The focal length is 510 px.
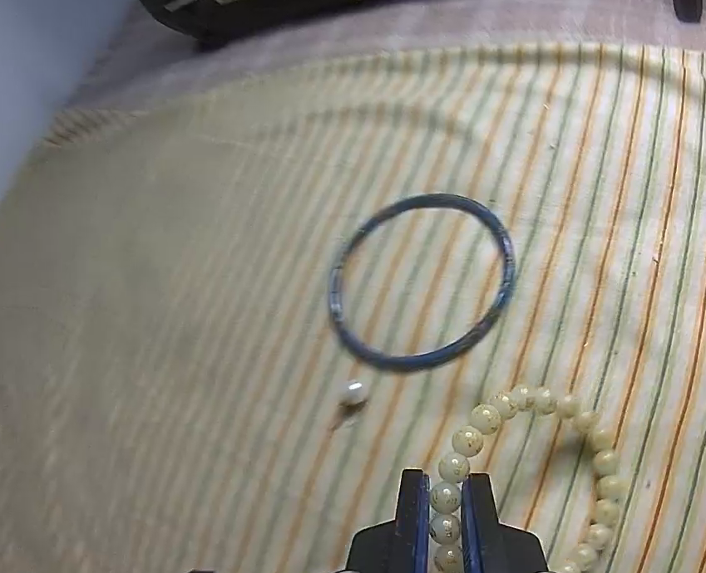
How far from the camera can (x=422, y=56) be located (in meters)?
0.237

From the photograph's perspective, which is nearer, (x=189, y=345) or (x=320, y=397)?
(x=320, y=397)

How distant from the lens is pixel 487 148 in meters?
0.196

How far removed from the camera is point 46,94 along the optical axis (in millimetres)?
448

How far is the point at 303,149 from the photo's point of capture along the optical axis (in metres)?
0.242

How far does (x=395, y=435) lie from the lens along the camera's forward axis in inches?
6.22

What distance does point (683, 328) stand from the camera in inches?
5.22

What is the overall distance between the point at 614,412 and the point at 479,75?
161 millimetres

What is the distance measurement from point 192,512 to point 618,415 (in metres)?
0.158

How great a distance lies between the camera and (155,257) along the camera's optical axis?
10.07 inches

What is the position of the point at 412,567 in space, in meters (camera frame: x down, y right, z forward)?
(0.048, 0.009, 0.078)

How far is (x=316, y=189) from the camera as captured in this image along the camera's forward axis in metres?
0.226

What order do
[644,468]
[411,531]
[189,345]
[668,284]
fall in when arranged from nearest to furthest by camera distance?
[411,531], [644,468], [668,284], [189,345]

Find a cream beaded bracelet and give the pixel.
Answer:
[607,464]

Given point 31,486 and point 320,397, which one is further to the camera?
point 31,486

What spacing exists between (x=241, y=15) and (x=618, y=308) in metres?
0.314

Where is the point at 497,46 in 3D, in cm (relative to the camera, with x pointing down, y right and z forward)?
(-11.7, 6.4, 21.8)

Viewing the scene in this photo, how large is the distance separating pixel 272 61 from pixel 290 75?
0.037 meters

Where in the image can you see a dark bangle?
(424, 283)
